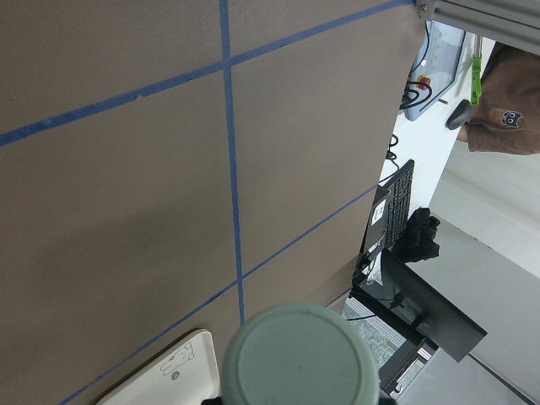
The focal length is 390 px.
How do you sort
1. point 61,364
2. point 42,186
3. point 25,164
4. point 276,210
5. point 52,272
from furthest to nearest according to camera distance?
point 276,210
point 61,364
point 52,272
point 42,186
point 25,164

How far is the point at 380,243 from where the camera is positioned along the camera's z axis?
142.9cm

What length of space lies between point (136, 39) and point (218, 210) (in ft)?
0.84

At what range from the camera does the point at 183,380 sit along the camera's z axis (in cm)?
74.3

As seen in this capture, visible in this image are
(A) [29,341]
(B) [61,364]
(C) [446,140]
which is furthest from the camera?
(C) [446,140]

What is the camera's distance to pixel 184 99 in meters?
0.40

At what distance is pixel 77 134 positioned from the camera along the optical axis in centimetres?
34.7

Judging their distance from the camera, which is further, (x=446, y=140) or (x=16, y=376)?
(x=446, y=140)

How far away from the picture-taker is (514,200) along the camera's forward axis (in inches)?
94.74

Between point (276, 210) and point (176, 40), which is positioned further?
point (276, 210)

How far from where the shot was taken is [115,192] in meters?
0.41

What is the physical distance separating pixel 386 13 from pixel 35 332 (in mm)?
606

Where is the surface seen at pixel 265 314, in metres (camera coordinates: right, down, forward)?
(-0.003, 0.071, 0.251)

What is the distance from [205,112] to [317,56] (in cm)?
17.7

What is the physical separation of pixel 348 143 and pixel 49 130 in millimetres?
479

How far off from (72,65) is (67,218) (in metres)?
0.15

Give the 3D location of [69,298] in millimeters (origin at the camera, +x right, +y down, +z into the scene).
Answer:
(-227, 107, 444)

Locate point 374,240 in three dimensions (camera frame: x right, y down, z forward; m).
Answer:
(0.321, 0.111, 1.207)

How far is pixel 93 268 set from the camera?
0.44 meters

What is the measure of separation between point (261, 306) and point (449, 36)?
0.75 metres

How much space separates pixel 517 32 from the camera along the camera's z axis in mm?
527

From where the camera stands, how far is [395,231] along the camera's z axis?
1463 mm

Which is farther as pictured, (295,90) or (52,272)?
(295,90)
